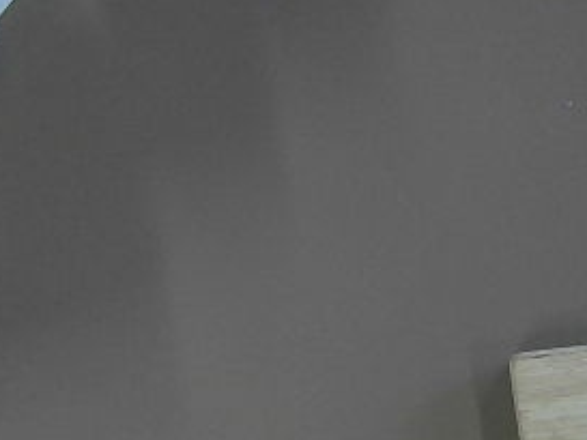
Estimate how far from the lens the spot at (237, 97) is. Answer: It's about 39.1 cm away.
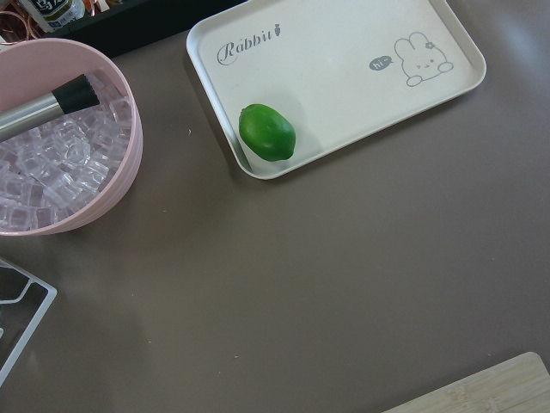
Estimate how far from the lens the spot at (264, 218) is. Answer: It's about 43.4 cm away.
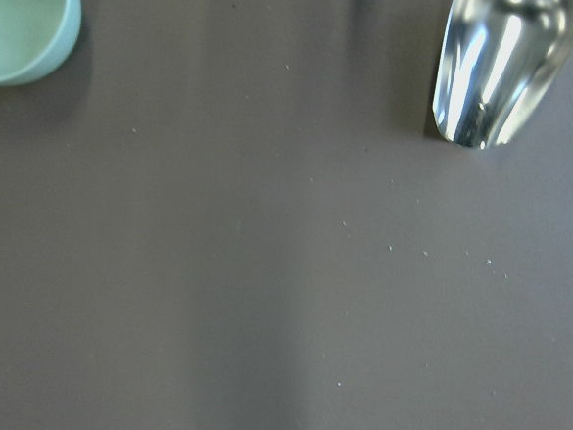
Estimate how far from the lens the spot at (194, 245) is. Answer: It's about 38.8 cm away.
